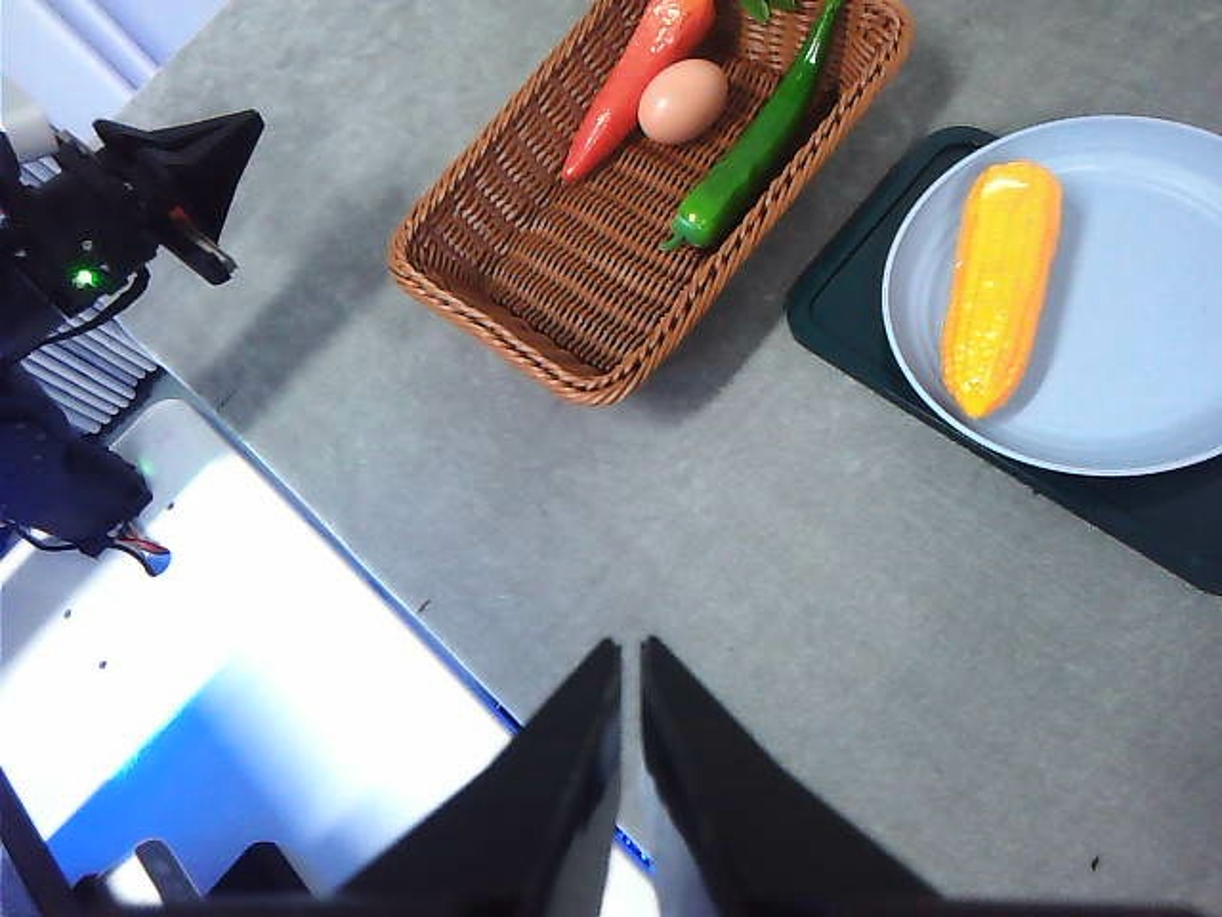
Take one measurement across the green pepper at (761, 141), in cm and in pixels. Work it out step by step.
True span: about 14.6 cm
Edges: (688, 243), (832, 43)
Span in the image = sqrt((832 - 688)^2 + (243 - 43)^2) = 246 px
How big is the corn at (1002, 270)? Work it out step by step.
True span: about 13.3 cm
Edges: (976, 418), (1023, 160)
Span in the image = sqrt((1023 - 976)^2 + (418 - 160)^2) = 262 px
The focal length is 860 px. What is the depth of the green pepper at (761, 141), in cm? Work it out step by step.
Depth = focal length * true span / span in the image = 860 * 14.6 / 246 = 51.0 cm
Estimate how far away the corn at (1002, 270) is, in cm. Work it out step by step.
Depth = focal length * true span / span in the image = 860 * 13.3 / 262 = 43.7 cm
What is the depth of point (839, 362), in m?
0.47
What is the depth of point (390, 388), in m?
0.55
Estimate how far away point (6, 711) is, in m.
0.54
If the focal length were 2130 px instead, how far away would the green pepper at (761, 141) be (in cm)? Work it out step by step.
Depth = focal length * true span / span in the image = 2130 * 14.6 / 246 = 126.4 cm
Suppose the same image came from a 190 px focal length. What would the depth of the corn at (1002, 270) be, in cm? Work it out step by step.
Depth = focal length * true span / span in the image = 190 * 13.3 / 262 = 9.6 cm
